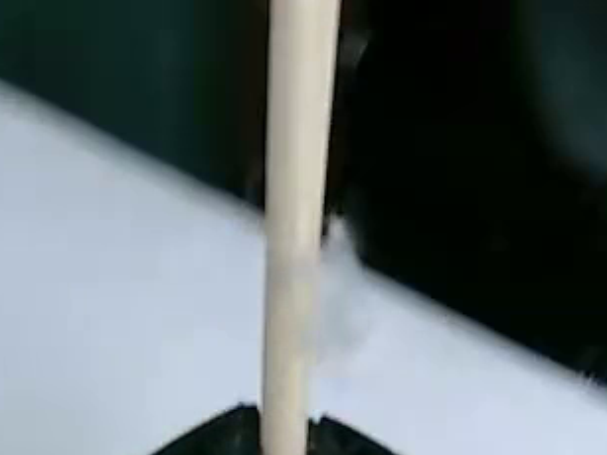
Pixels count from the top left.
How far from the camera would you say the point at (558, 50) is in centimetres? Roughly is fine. 71
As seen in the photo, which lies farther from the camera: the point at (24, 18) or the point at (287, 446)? point at (24, 18)
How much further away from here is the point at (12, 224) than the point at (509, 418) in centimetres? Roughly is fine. 10
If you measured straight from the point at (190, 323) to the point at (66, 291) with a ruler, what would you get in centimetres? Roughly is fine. 8
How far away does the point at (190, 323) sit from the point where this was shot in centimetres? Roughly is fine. 51
